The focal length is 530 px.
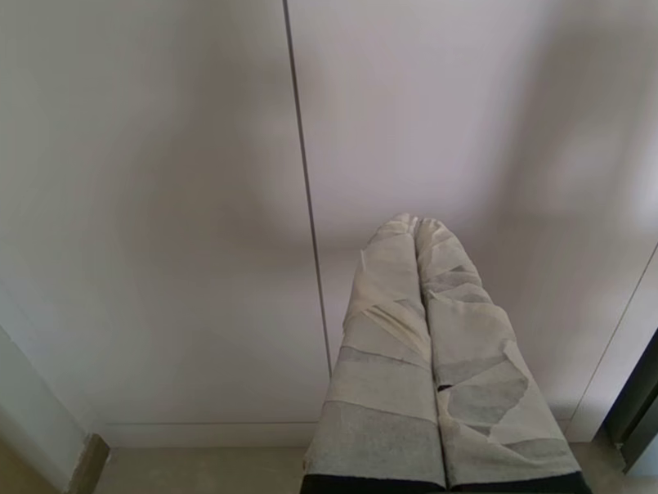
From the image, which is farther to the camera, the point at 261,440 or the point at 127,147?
the point at 261,440

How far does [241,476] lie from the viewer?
1065 millimetres

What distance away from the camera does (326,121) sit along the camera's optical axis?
56.5cm

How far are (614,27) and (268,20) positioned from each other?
321 millimetres

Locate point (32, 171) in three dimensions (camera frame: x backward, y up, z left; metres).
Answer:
(-0.616, 0.083, 0.327)

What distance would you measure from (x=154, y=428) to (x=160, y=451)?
9.9 cm

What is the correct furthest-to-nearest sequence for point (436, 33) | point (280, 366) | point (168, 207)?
point (280, 366) → point (168, 207) → point (436, 33)

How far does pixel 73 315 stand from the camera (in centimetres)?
79.0

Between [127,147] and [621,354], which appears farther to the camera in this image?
[621,354]

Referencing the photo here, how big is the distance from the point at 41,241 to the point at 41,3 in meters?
0.30

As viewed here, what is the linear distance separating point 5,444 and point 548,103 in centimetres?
86.7

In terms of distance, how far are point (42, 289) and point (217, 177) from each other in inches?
12.75

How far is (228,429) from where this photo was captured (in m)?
1.04

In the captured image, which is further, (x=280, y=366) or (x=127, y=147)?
(x=280, y=366)

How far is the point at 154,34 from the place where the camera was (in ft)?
1.67

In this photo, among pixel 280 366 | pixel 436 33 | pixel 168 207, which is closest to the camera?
pixel 436 33

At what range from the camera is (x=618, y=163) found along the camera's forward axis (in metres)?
0.59

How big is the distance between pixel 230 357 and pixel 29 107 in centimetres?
46.2

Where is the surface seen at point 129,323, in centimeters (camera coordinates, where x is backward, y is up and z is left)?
(-80.4, -11.3, 29.2)

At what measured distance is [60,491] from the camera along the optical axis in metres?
0.95

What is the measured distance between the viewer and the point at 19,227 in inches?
26.50

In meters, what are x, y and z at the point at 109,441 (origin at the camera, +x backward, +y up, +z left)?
(-1.074, -0.385, 0.434)

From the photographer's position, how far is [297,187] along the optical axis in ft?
2.06
